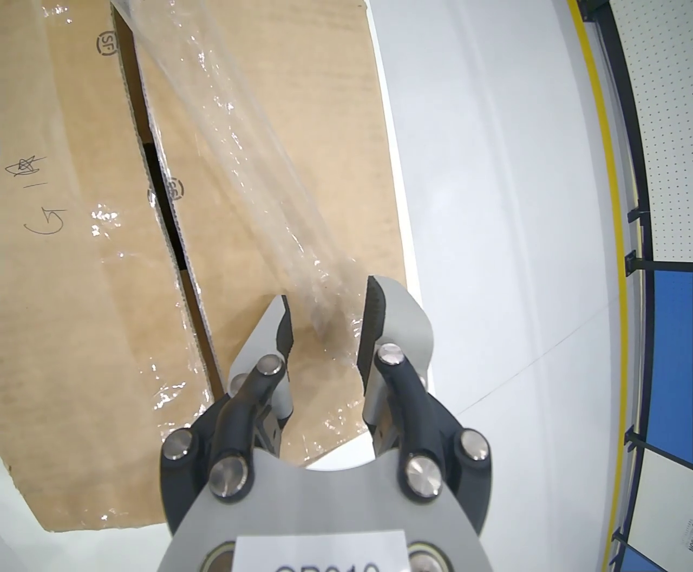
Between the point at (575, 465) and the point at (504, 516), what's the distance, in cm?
65.1 cm
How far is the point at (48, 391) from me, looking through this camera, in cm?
11.1 cm
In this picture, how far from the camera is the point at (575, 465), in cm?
161.1 cm
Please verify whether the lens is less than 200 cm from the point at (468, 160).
Yes
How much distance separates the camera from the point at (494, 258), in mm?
1198 mm
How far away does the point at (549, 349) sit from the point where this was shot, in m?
1.386 m
